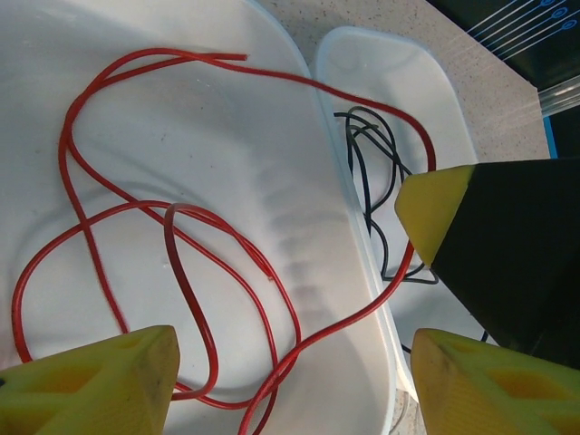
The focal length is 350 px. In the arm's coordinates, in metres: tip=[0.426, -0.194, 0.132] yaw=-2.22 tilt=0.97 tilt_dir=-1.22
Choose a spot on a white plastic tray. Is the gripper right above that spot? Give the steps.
White plastic tray: at (387, 68)
Where the gripper would land: (160, 334)
Offset right in the image ≈ 0.144 m
Offset up in the image ≈ 0.204 m
Image right, in the arm's axes = (cos(yaw), sin(yaw)) = (cos(-2.22), sin(-2.22)) = (-0.605, -0.797)
Image up, in the arm's axes = (-sin(yaw), cos(yaw)) = (0.797, -0.605)
Move = offset right × image right + offset up × image up = 0.144 × (-0.605, -0.797) + 0.204 × (0.797, -0.605) = (0.075, -0.238) m
Goal = tip + move = (0.426, -0.194) + (0.075, -0.238) = (0.501, -0.432) m
Length of the move = √(0.075² + (-0.238)²) = 0.250 m
Lined up (within 0.02 m)? 0.250 ≥ 0.02, so no
